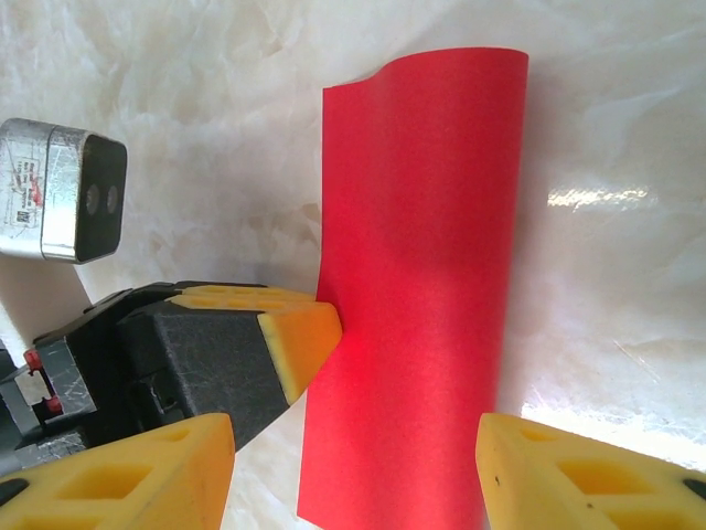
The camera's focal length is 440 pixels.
[INFO] point x=311, y=500 vs the strip at x=419, y=276 nearer camera: The strip at x=419, y=276.
[INFO] point x=490, y=245 range from camera: 0.122 metres.
[INFO] 3D distance between point x=530, y=266 and the strip at x=419, y=276: 0.035 metres.
[INFO] point x=542, y=407 or point x=670, y=250 farther away: Point x=542, y=407.
[INFO] estimated depth of point x=620, y=233: 0.118 metres.
